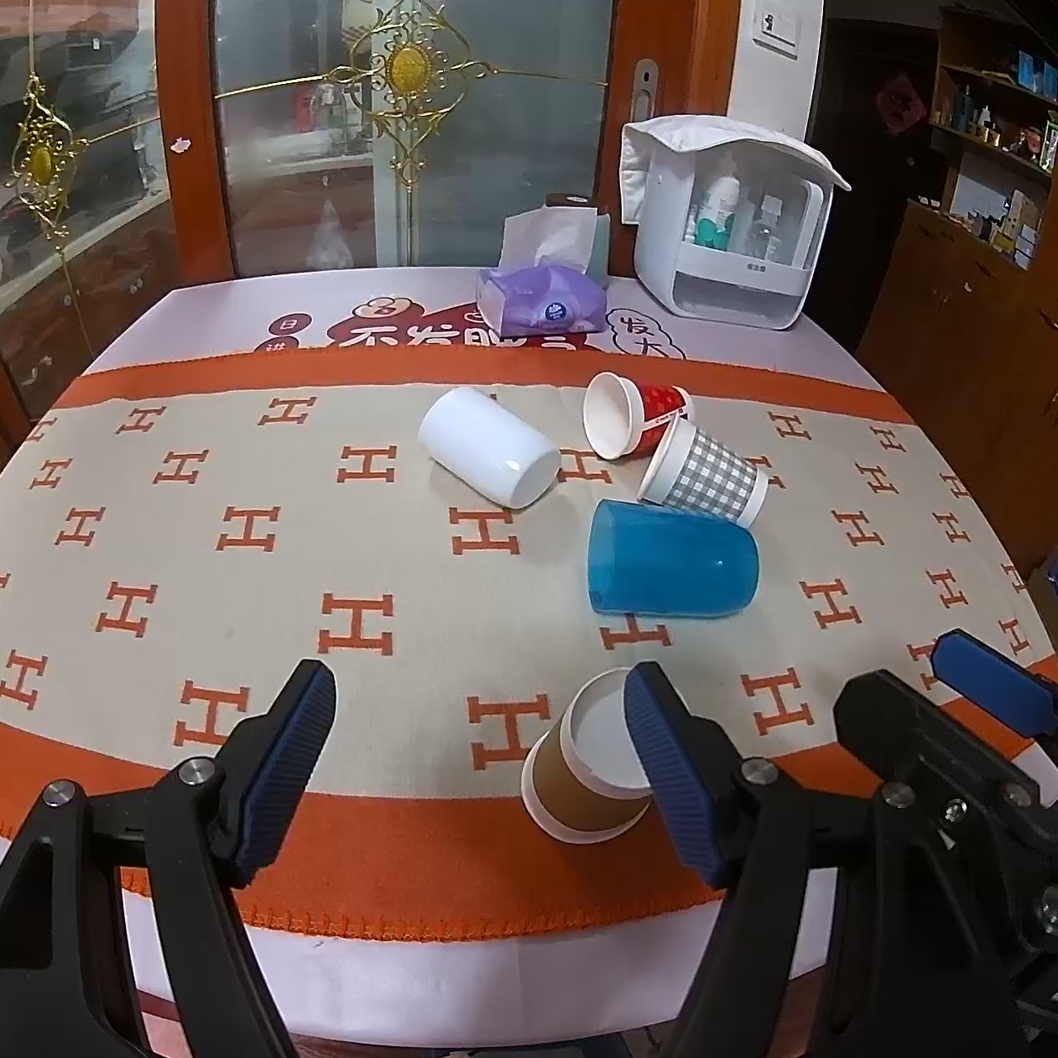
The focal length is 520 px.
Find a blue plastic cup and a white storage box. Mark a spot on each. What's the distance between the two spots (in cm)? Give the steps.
Blue plastic cup: at (660, 562), depth ≈ 29.3 cm
White storage box: at (674, 160), depth ≈ 52.3 cm
Difference across the image ≈ 53.1 cm
Depth difference = 52.3 - 29.3 = 23.0 cm
Distance = √(difference across the image² + depth difference²) = √(53.1² + 23.0²) = 57.9 cm
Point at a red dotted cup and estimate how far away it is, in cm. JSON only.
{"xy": [628, 414], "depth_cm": 39.8}
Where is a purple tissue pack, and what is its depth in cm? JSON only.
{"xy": [534, 300], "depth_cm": 55.8}
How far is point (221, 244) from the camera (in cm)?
69.0
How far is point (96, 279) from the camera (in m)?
1.246
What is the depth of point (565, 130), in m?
0.630
